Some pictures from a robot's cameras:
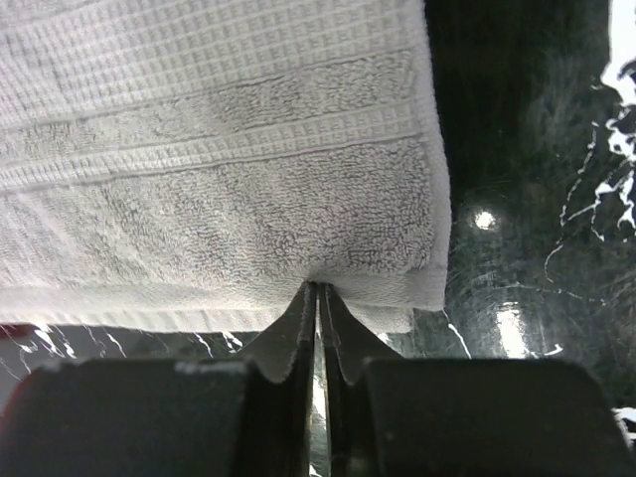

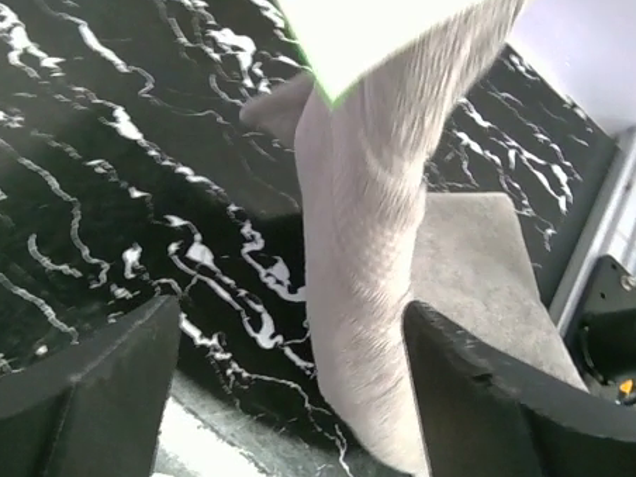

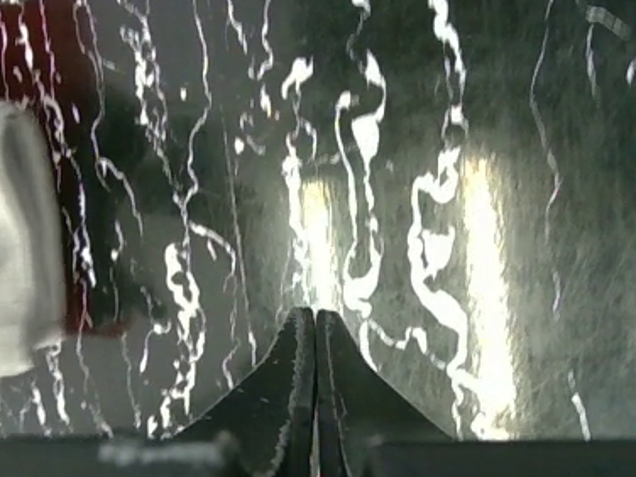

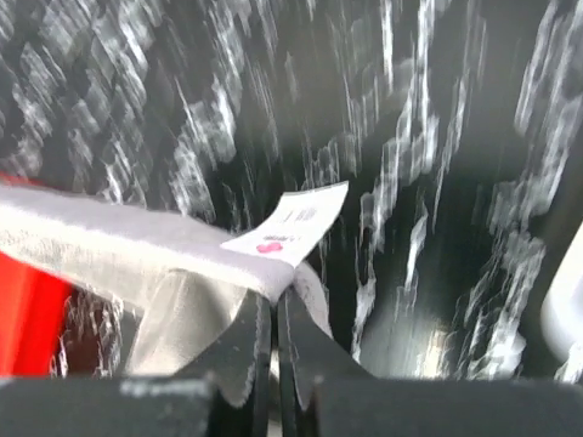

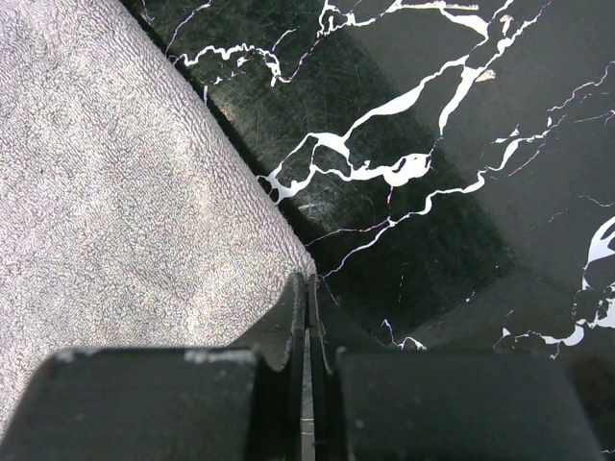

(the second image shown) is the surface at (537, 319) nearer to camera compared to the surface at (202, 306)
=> No
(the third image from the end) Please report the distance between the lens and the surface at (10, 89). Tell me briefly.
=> About 47.0 centimeters from the camera.
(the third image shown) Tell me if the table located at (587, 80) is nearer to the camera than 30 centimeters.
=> Yes
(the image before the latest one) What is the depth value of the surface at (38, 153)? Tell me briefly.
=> Roughly 63.2 centimeters.
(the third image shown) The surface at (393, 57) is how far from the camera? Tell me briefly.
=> 29.2 centimeters from the camera.
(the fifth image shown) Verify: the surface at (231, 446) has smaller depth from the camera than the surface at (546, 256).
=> Yes
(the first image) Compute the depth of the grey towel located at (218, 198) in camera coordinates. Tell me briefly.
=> Around 13.9 centimeters.
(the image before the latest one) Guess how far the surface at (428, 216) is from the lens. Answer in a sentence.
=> I'd say 45.6 centimeters.
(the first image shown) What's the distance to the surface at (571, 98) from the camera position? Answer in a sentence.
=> That's 10.0 centimeters.
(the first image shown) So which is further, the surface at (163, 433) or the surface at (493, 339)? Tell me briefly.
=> The surface at (493, 339), I'd say.
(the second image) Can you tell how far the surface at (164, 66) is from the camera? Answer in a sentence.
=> The depth is 42.8 centimeters.
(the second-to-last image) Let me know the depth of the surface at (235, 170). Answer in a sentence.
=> The camera is 53.0 centimeters from the surface at (235, 170).
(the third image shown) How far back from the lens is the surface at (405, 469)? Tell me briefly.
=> Estimated at 3.4 centimeters.
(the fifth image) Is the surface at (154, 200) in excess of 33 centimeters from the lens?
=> No
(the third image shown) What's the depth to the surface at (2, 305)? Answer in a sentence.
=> It's roughly 42.7 centimeters from the lens.
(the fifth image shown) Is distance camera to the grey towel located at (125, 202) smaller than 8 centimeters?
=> No
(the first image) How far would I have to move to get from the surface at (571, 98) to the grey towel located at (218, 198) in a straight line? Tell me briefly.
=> Close to 11.1 centimeters.
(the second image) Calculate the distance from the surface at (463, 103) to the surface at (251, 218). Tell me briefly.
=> Around 27.1 centimeters, point to point.
